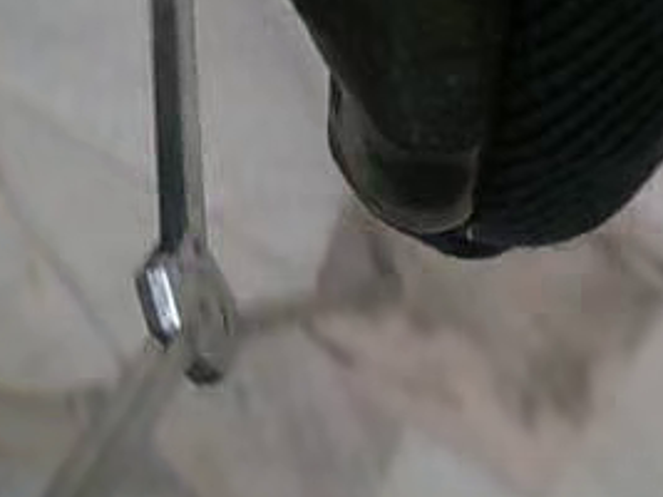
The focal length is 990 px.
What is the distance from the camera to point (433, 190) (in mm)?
79

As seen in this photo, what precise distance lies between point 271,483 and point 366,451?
12.0cm

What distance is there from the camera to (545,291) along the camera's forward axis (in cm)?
87.7

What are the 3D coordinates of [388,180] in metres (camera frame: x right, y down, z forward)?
(0.005, -0.005, 0.079)

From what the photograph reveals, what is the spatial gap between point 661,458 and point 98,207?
587 millimetres

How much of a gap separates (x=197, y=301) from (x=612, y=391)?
49.8 cm

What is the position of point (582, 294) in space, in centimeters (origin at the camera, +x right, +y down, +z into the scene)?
(22.3, 4.0, 87.1)

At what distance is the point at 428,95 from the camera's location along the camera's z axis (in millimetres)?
67

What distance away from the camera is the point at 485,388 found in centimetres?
95.2

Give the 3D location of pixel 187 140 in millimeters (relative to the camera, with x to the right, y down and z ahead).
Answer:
(-85, -66, 627)

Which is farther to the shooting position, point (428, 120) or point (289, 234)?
point (289, 234)

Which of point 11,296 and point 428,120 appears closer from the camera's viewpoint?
point 428,120

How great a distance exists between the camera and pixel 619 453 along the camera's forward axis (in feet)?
3.189

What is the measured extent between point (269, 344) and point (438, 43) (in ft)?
2.995

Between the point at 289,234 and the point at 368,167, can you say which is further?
the point at 289,234

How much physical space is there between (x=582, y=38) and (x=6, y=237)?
946 mm

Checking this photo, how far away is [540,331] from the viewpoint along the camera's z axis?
0.903 metres

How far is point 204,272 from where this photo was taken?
594 mm

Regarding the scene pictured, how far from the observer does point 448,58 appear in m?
0.065

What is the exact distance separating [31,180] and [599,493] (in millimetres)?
627

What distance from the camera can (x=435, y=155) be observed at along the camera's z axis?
0.240 feet
